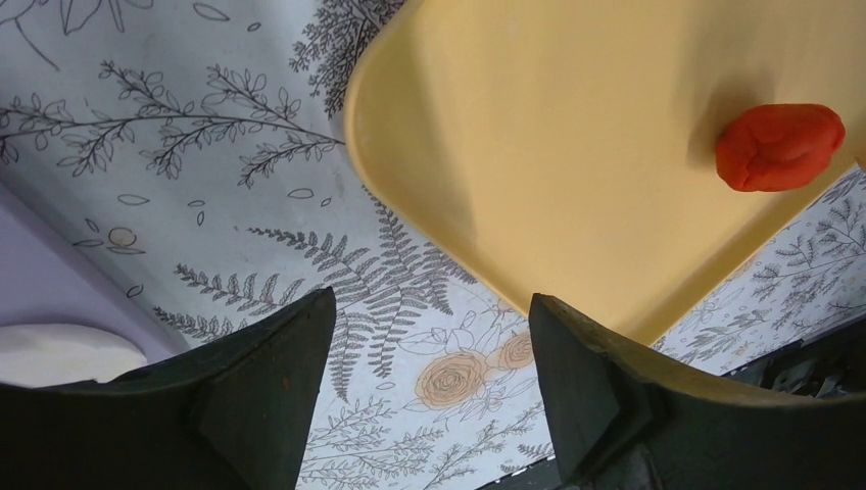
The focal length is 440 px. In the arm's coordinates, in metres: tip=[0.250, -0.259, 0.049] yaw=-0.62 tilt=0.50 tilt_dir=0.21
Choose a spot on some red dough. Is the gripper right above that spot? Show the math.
Red dough: at (780, 142)
Going straight down, the gripper lands at: (397, 252)
Offset right in the picture: about 0.154 m
Offset up in the picture: about 0.040 m
Picture right, in the arm's axes = (cos(yaw), sin(yaw)) = (cos(-0.62), sin(-0.62)) = (0.814, -0.581)
Picture up, in the arm's axes = (-sin(yaw), cos(yaw)) = (0.581, 0.814)
Move = offset right * picture right + offset up * picture up = 0.154 * (0.814, -0.581) + 0.040 * (0.581, 0.814) = (0.149, -0.057) m
Target = tip + move = (0.250, -0.259) + (0.149, -0.057) = (0.399, -0.316) m
Distance to move = sqrt(0.149^2 + (-0.057)^2) = 0.160 m
Lined up (within 0.02 m)? 0.160 >= 0.02, so no
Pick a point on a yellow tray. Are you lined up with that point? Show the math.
Yellow tray: at (539, 111)
Going straight down, the gripper lands at: (397, 252)
Offset right in the picture: about 0.057 m
Offset up in the picture: about 0.053 m
Picture right, in the arm's axes = (cos(yaw), sin(yaw)) = (cos(-0.62), sin(-0.62)) = (0.814, -0.581)
Picture up, in the arm's axes = (-sin(yaw), cos(yaw)) = (0.581, 0.814)
Move = offset right * picture right + offset up * picture up = 0.057 * (0.814, -0.581) + 0.053 * (0.581, 0.814) = (0.077, 0.010) m
Target = tip + move = (0.250, -0.259) + (0.077, 0.010) = (0.327, -0.249) m
Distance to move = sqrt(0.077^2 + 0.010^2) = 0.078 m
Lined up (within 0.02 m)? 0.078 >= 0.02, so no
